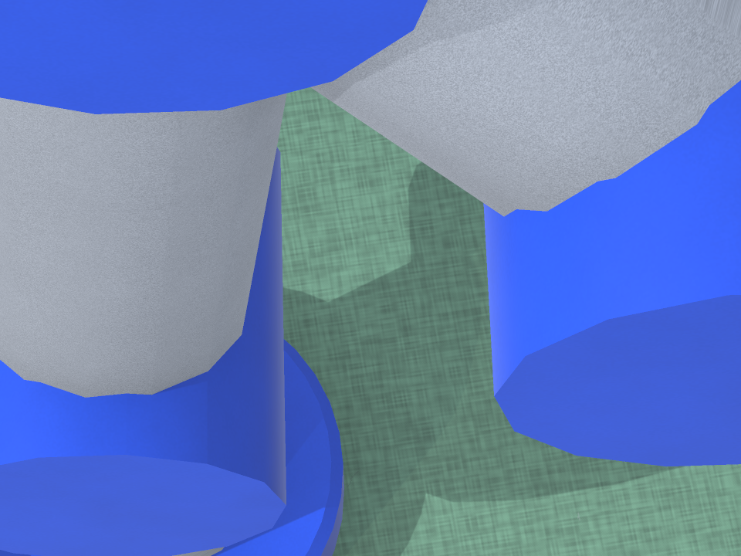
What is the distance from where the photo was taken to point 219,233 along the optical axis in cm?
51.8

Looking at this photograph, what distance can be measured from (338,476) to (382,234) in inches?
4.35

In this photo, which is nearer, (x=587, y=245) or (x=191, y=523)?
(x=587, y=245)

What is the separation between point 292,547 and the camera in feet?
2.500

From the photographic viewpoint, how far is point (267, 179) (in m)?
0.526

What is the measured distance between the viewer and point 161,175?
0.471 metres

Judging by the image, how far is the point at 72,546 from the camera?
2.178ft

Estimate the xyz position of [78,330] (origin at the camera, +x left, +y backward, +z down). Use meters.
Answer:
(0.071, -0.550, 0.013)

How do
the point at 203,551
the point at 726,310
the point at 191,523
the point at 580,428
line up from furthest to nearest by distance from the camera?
the point at 203,551, the point at 191,523, the point at 580,428, the point at 726,310

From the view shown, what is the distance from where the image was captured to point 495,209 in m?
0.443

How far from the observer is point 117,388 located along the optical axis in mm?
589

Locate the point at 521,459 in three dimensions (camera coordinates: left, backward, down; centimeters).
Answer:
(-5.4, -81.1, 6.5)

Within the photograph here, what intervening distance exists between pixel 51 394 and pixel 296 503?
190 mm

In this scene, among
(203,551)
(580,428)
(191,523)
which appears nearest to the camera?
(580,428)

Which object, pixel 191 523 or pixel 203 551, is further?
pixel 203 551

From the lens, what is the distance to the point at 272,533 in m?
0.764

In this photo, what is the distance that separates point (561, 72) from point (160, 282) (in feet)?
0.503

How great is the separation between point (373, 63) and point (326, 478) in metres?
0.389

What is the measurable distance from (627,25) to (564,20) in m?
0.013

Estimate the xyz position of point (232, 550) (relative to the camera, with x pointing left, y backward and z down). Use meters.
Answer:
(0.046, -0.762, 0.092)

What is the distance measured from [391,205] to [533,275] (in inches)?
16.60

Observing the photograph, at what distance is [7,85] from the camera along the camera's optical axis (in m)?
0.395

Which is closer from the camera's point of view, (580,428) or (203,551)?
(580,428)
